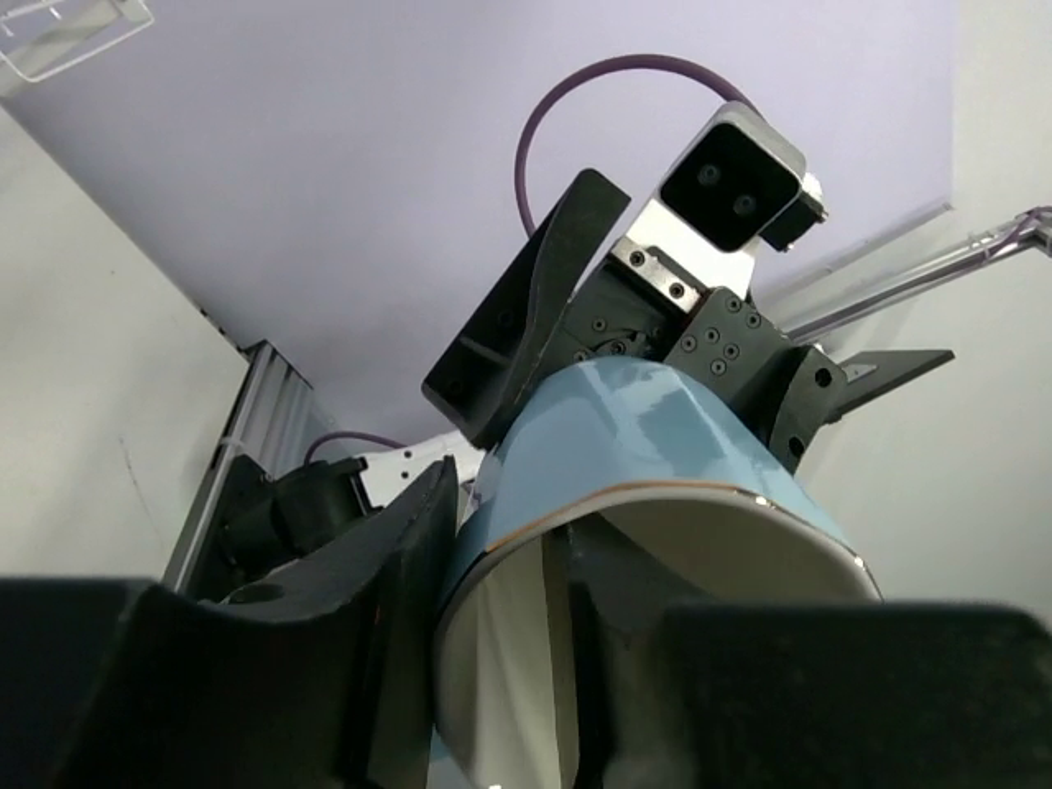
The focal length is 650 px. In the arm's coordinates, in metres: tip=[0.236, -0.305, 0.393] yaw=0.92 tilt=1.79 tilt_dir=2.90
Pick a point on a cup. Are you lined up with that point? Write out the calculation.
Cup: pixel (658, 446)
Where the gripper would land if lowered straight down: left of the picture
Offset right in the picture ≈ -0.005 m, after correcting for the viewing angle (in raw pixels, the point is right of the landing spot)
Offset up in the picture ≈ -0.026 m
Picture right, in the arm's axes = (cos(yaw), sin(yaw)) = (cos(0.92), sin(0.92)) = (0.606, 0.796)
Picture up, in the arm's axes = (-sin(yaw), cos(yaw)) = (-0.796, 0.606)
Move = offset right × picture right + offset up × picture up = -0.005 × (0.606, 0.796) + (-0.026) × (-0.796, 0.606) = (0.018, -0.020) m
New position = tip + move = (0.236, -0.305) + (0.018, -0.020) = (0.254, -0.325) m
Length of the move = √(0.018² + (-0.020)²) = 0.027 m
Lined up (within 0.02 m)? 0.027 ≥ 0.02, so no
